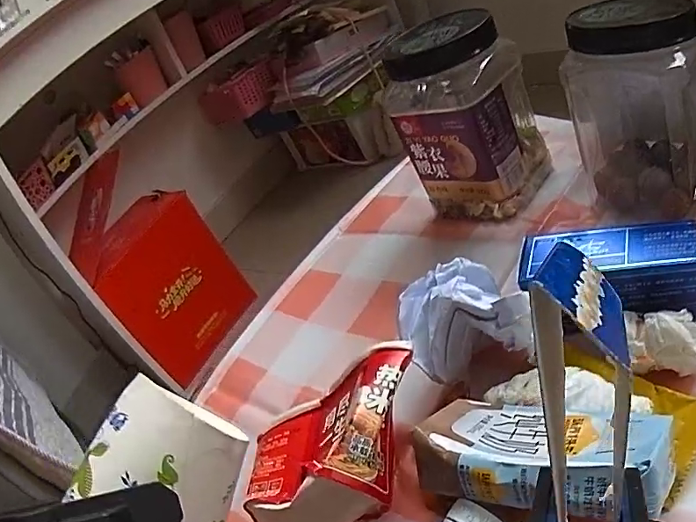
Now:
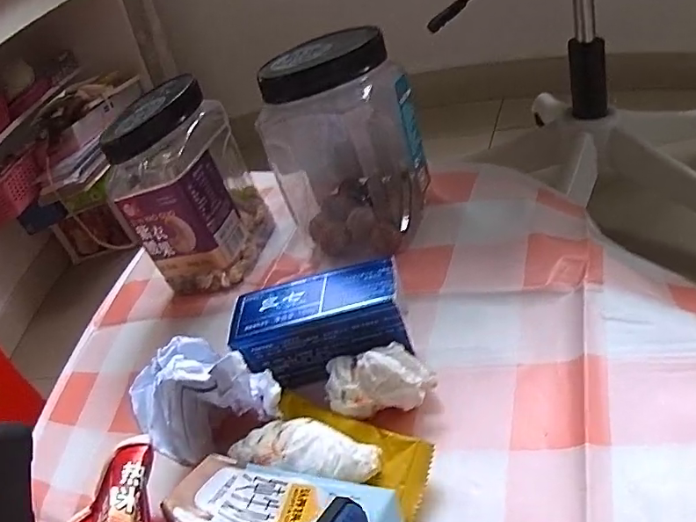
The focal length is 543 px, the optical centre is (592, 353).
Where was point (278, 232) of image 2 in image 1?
[555, 176]
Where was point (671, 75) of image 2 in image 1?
out of view
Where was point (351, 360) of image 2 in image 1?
[638, 317]
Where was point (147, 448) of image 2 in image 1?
[406, 355]
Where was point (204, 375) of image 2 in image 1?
[484, 303]
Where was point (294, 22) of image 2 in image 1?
out of view
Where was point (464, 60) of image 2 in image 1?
out of view
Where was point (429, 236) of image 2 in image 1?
out of view
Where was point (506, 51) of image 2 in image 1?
out of view
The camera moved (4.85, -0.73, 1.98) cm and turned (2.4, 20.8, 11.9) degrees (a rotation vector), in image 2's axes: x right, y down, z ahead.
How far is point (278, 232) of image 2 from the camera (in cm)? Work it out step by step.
In image 1: (555, 176)
Lens distortion: too large to triangulate
Depth ≈ 41.3 cm
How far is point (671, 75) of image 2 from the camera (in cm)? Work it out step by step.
In image 1: out of view, so can't triangulate
Depth ≈ 110.6 cm
